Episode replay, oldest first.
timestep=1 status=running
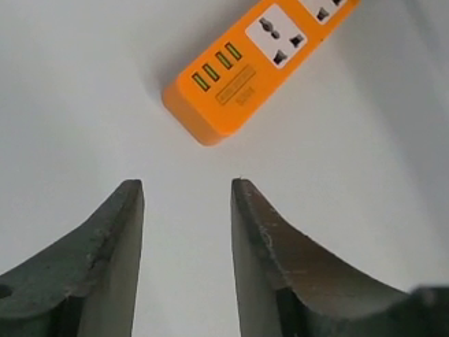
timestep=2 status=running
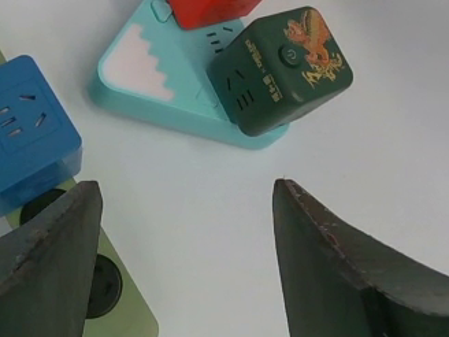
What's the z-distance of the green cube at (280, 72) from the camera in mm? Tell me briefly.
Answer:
300 millimeters from the camera.
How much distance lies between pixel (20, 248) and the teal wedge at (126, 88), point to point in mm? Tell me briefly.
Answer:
roughly 246 millimeters
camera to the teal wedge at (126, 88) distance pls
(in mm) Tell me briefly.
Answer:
Estimated at 331 millimeters.
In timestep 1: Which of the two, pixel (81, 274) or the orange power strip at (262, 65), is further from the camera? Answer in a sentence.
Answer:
The more distant is the orange power strip at (262, 65).
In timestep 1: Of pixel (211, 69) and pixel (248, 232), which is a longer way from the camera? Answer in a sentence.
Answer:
Pixel (211, 69) is further away.
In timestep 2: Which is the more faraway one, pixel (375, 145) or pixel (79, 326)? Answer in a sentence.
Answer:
It's pixel (375, 145).
